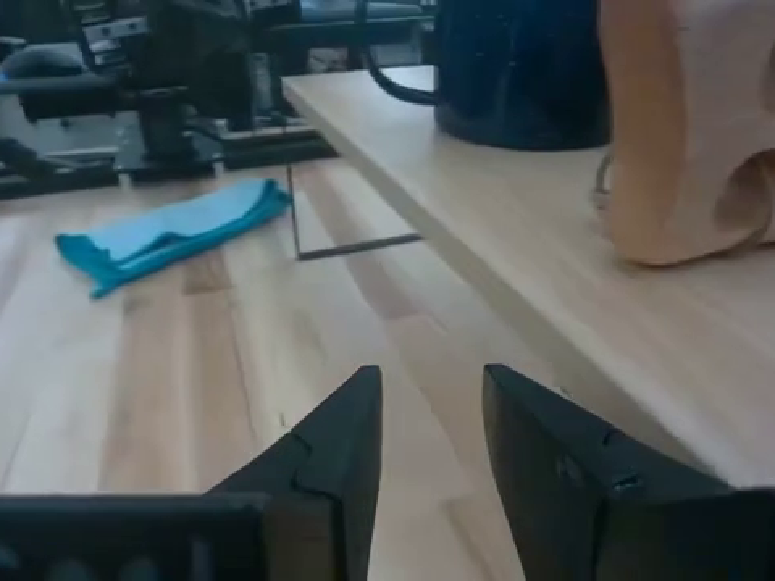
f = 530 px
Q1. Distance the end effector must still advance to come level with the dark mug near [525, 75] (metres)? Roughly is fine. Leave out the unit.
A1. 0.13

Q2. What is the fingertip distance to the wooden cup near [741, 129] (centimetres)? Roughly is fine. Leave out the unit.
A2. 10

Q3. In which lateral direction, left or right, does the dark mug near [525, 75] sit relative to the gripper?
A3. right

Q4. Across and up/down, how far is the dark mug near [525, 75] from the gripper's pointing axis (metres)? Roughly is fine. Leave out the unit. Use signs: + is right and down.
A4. [0.05, -0.06]

